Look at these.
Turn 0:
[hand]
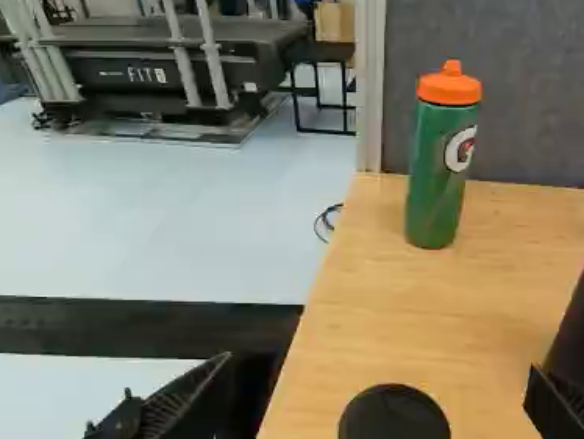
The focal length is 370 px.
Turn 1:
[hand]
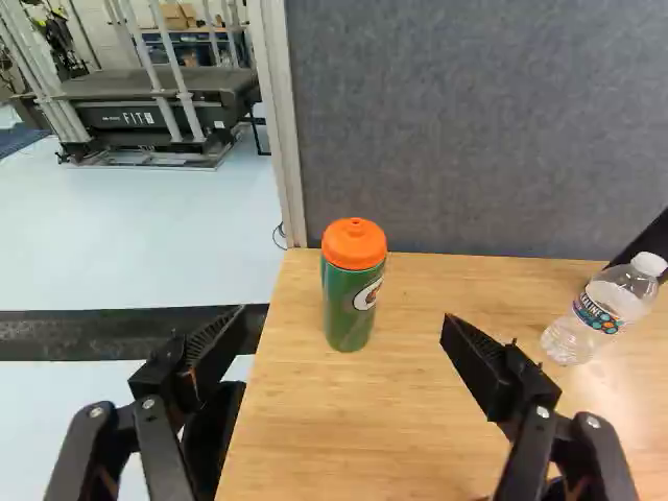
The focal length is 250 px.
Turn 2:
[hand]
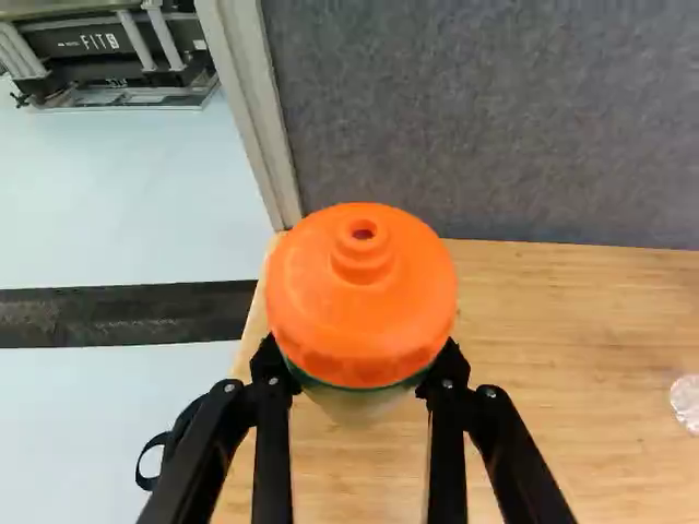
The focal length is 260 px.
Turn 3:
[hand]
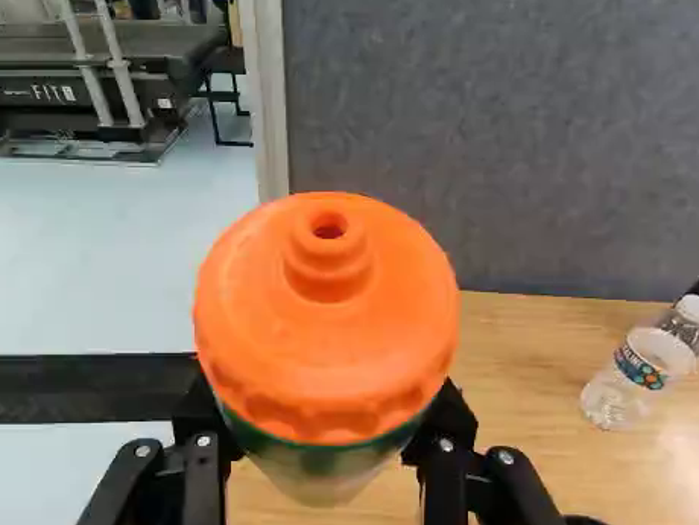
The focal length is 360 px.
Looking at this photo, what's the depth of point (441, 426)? 0.13 m
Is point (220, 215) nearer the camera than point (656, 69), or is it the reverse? Point (656, 69)
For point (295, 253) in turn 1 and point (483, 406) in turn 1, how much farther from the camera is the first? 0.42 m
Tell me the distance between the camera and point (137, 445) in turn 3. 0.11 m
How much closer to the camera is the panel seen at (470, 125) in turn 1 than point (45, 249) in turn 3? 1.36 m
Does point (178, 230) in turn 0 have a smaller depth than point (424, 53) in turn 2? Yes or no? No
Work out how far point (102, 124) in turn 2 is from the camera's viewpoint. 1.91 m
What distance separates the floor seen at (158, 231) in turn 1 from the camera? 1.74 m
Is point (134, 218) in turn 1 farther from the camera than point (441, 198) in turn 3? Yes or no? Yes
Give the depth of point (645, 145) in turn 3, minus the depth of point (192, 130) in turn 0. -2.74 m
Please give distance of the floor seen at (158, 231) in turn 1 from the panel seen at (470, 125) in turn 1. 2.02 m
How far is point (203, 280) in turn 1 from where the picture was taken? 1.43 m
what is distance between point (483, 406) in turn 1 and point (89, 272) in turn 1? 2.06 m
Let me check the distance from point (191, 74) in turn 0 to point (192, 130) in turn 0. 0.55 m
